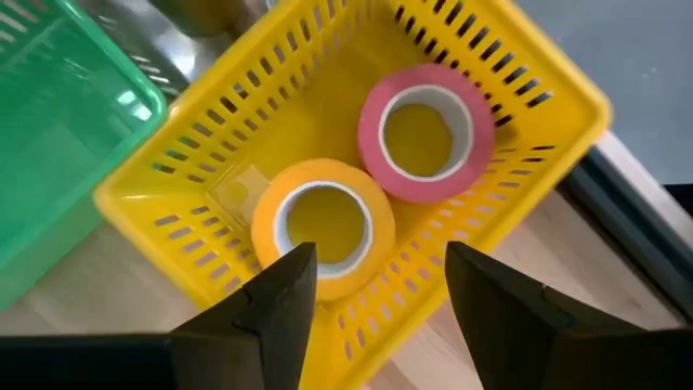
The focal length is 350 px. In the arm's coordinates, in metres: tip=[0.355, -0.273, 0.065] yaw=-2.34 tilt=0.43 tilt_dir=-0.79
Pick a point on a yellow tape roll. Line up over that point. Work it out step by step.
Yellow tape roll: at (323, 225)
Spot straight below the gripper: (378, 247)
Error right in the picture ~ -0.025 m
Error up in the picture ~ 0.009 m
Picture right, in the arm's axes = (cos(yaw), sin(yaw)) = (cos(-2.34), sin(-2.34)) = (-0.696, -0.718)
Picture up, in the arm's axes = (-sin(yaw), cos(yaw)) = (0.718, -0.696)
Move = error right * picture right + error up * picture up = -0.025 * (-0.696, -0.718) + 0.009 * (0.718, -0.696) = (0.024, 0.012) m
Goal = tip + move = (0.355, -0.273) + (0.024, 0.012) = (0.379, -0.261) m
Distance to move = sqrt(0.024**2 + 0.012**2) = 0.027 m
Lined up before the move (within 0.02 m)? 0.027 >= 0.02, so no
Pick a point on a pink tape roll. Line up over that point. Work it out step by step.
Pink tape roll: at (426, 129)
Spot straight below the gripper: (378, 247)
Error right in the picture ~ 0.026 m
Error up in the picture ~ 0.056 m
Picture right, in the arm's axes = (cos(yaw), sin(yaw)) = (cos(-2.34), sin(-2.34)) = (-0.696, -0.718)
Picture up, in the arm's axes = (-sin(yaw), cos(yaw)) = (0.718, -0.696)
Move = error right * picture right + error up * picture up = 0.026 * (-0.696, -0.718) + 0.056 * (0.718, -0.696) = (0.022, -0.058) m
Goal = tip + move = (0.355, -0.273) + (0.022, -0.058) = (0.377, -0.331) m
Distance to move = sqrt(0.022**2 + (-0.058)**2) = 0.062 m
Lined up before the move (within 0.02 m)? 0.062 >= 0.02, so no
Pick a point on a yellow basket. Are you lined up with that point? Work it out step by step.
Yellow basket: at (195, 163)
Spot straight below the gripper: (378, 247)
Error right in the picture ~ -0.077 m
Error up in the picture ~ 0.036 m
Picture right, in the arm's axes = (cos(yaw), sin(yaw)) = (cos(-2.34), sin(-2.34)) = (-0.696, -0.718)
Picture up, in the arm's axes = (-sin(yaw), cos(yaw)) = (0.718, -0.696)
Move = error right * picture right + error up * picture up = -0.077 * (-0.696, -0.718) + 0.036 * (0.718, -0.696) = (0.079, 0.030) m
Goal = tip + move = (0.355, -0.273) + (0.079, 0.030) = (0.434, -0.243) m
Distance to move = sqrt(0.079**2 + 0.030**2) = 0.085 m
Lined up (within 0.02 m)? 0.085 >= 0.02, so no
